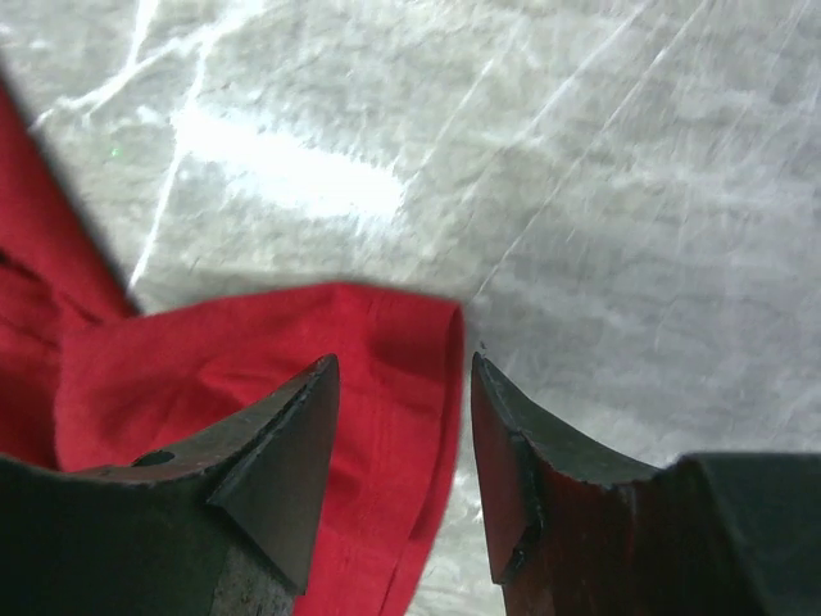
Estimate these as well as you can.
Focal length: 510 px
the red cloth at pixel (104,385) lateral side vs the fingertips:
Left
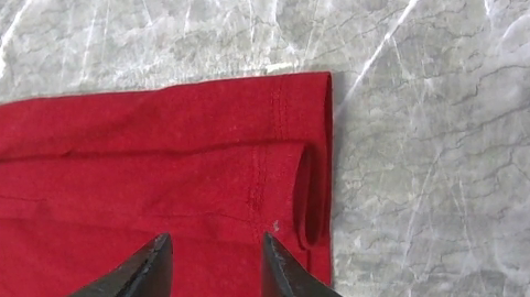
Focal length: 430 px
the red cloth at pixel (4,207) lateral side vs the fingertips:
Left
